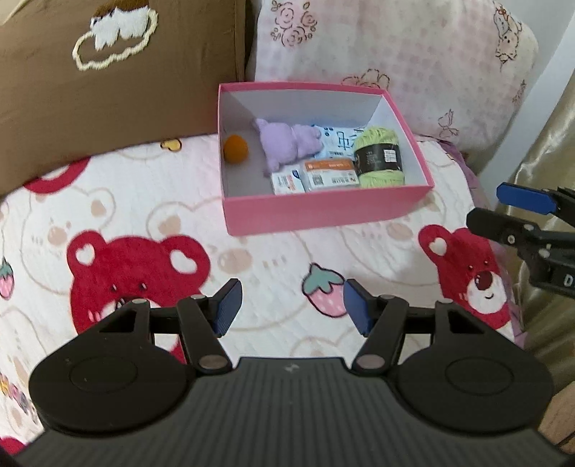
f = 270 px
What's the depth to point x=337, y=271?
Roughly 37.8 centimeters from the viewpoint.
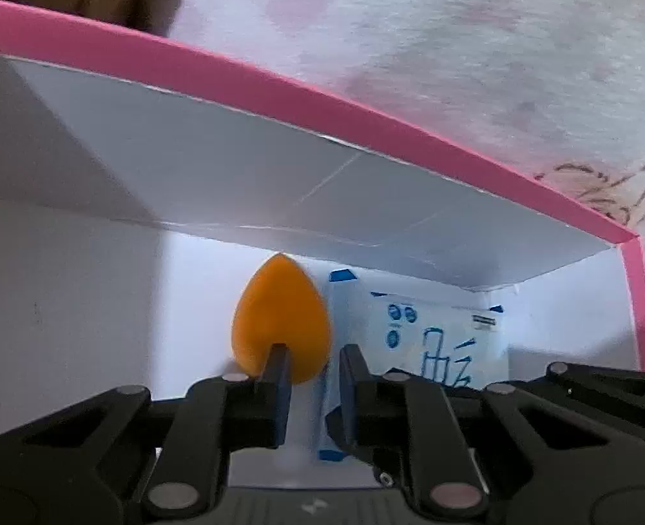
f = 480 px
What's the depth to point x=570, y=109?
Roughly 14.3 centimeters from the viewpoint.
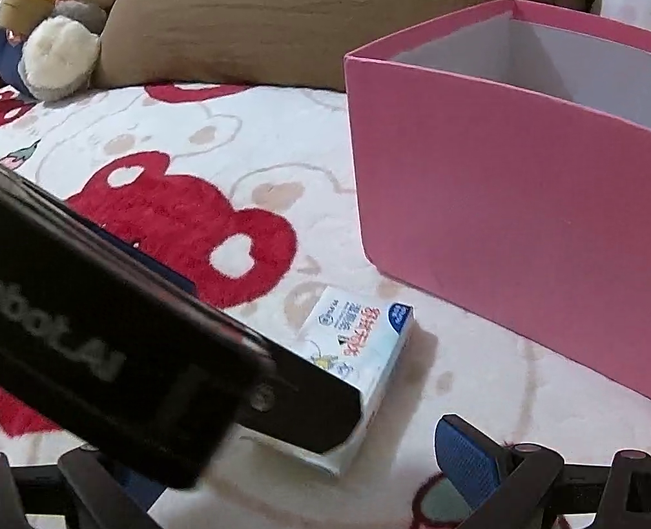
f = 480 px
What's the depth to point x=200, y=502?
Roughly 15.8 centimeters from the viewpoint.
